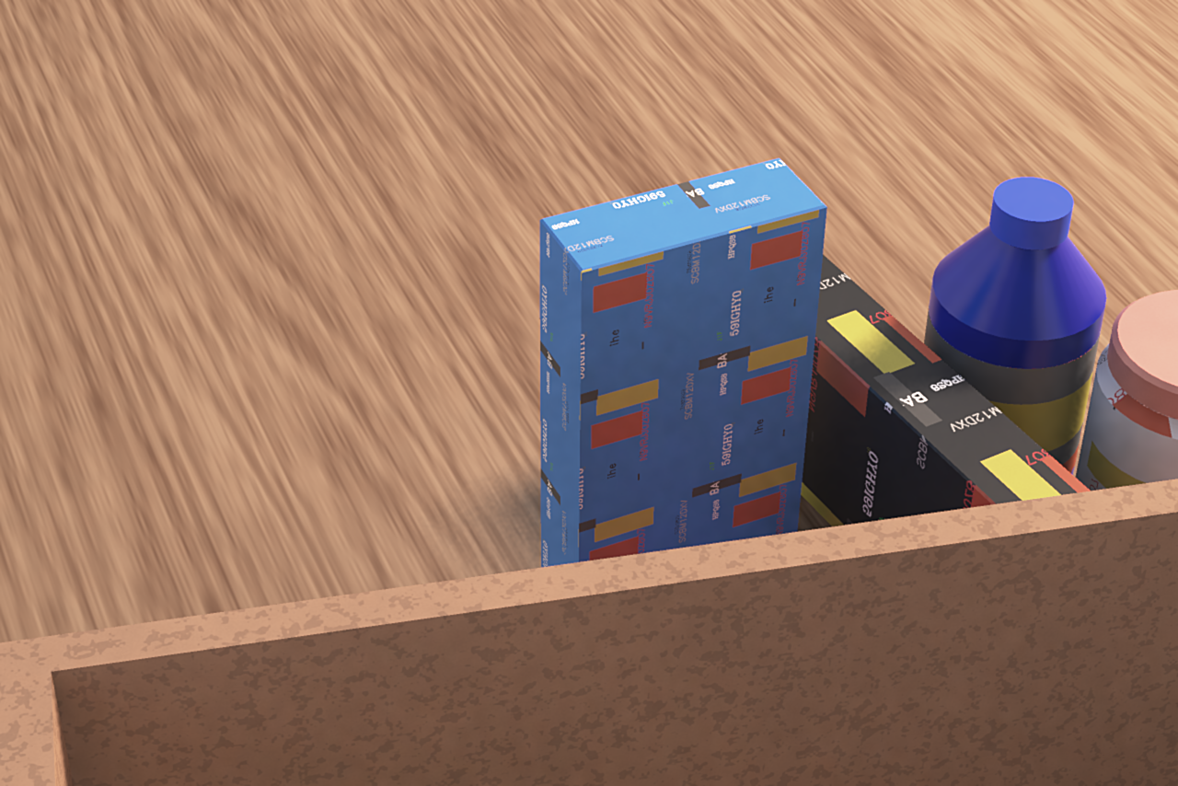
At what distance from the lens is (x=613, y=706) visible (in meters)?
0.66

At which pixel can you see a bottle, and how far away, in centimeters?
[1022, 315], 84.8 centimeters

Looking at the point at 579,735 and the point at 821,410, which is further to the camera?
the point at 821,410

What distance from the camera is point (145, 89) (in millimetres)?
1165

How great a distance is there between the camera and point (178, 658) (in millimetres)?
613

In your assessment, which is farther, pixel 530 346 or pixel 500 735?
pixel 530 346

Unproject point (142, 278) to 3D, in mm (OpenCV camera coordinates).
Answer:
(-206, -53, 1036)

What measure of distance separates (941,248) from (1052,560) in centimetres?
41.6

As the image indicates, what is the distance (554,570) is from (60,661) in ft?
0.46

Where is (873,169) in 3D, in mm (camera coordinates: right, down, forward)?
(141, -111, 1113)

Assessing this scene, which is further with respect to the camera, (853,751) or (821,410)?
(821,410)

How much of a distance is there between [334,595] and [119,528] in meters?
0.10

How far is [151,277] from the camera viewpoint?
3.399ft

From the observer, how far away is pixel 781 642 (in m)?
0.66

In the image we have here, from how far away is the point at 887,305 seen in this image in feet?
3.36

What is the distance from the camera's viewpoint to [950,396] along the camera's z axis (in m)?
0.84

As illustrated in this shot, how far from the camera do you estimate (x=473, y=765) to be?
665 millimetres

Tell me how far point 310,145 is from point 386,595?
21.00 inches
